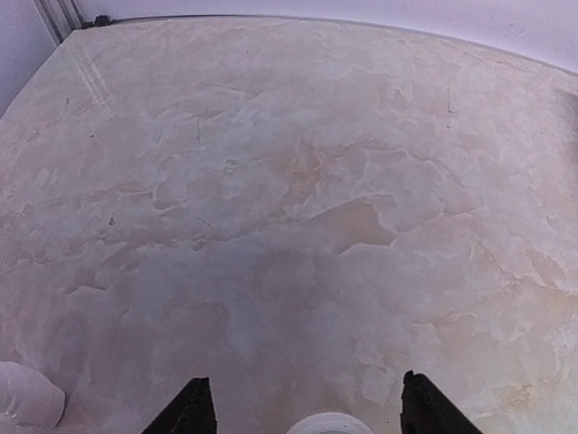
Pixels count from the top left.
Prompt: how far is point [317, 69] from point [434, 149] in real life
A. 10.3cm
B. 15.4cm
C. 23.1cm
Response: A

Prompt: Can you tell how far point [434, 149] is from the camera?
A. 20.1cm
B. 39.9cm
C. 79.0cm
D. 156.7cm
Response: A

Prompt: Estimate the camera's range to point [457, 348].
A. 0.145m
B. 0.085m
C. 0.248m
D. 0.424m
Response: A

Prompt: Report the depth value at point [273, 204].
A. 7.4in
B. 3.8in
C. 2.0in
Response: A

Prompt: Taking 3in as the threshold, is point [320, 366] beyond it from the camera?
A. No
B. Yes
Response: B

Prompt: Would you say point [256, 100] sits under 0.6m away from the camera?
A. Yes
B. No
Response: A

